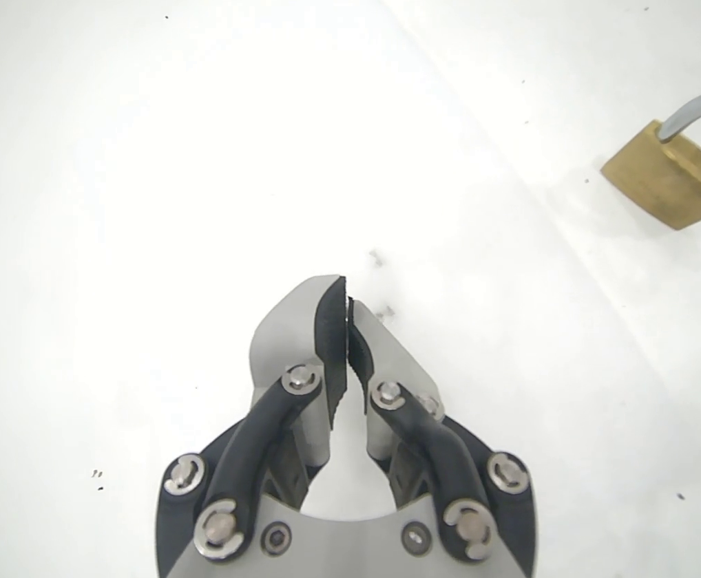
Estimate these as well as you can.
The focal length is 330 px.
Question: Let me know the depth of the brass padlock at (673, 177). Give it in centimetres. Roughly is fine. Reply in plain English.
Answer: Along the camera's viewing axis, the brass padlock at (673, 177) is 12 centimetres out.

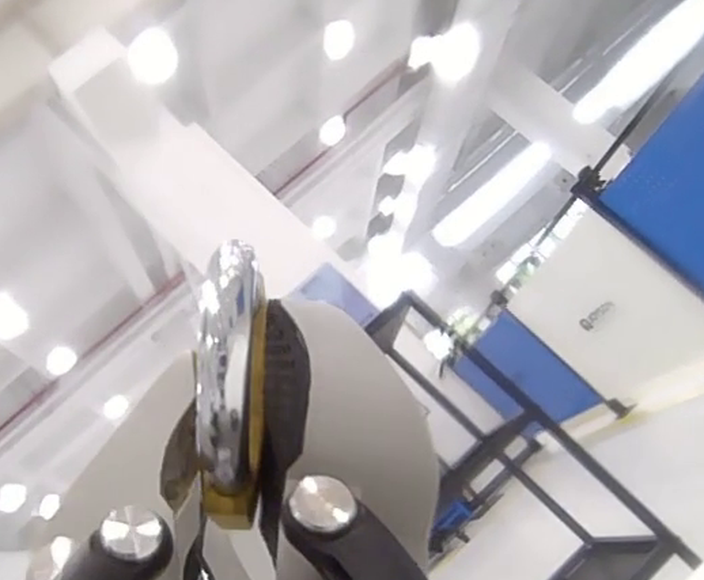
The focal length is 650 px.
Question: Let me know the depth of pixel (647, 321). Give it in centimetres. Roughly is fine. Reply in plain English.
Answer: Along the camera's viewing axis, pixel (647, 321) is 395 centimetres out.

